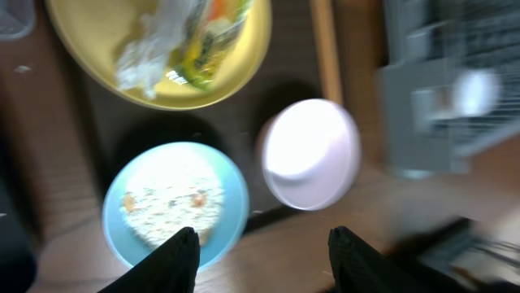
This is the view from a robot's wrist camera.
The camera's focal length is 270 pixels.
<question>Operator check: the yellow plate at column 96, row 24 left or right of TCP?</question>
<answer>Confirmed: left.</answer>
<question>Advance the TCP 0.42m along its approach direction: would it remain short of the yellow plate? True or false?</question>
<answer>false</answer>
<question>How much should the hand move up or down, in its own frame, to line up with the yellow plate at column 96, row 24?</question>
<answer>It's 0.068m up.</answer>
